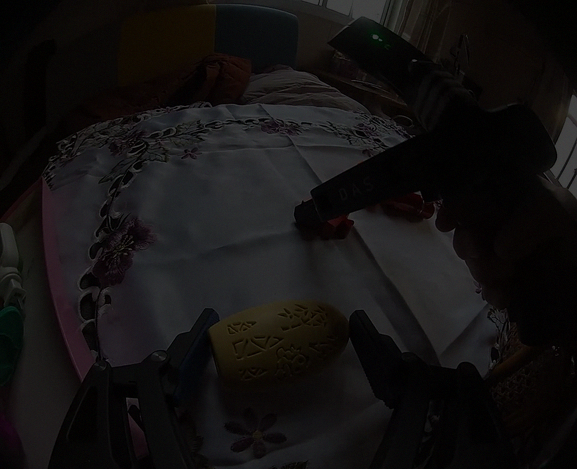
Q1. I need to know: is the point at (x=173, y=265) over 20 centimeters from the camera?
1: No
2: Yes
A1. 1

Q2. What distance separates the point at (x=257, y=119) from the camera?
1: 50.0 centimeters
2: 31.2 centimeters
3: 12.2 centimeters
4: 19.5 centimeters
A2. 2

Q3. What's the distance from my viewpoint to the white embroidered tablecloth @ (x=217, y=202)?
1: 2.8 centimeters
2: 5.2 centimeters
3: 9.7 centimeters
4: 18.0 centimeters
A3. 4

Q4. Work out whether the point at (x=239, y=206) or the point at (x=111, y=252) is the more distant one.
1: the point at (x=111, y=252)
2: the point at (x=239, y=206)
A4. 2

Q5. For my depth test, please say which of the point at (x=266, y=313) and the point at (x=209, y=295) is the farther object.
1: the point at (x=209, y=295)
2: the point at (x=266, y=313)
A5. 1

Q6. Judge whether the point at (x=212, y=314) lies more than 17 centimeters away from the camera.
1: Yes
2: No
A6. 2

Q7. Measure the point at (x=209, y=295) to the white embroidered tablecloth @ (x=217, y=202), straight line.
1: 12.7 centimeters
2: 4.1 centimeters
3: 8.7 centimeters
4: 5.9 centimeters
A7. 3

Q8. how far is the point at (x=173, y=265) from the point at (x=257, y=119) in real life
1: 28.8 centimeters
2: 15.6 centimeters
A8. 1

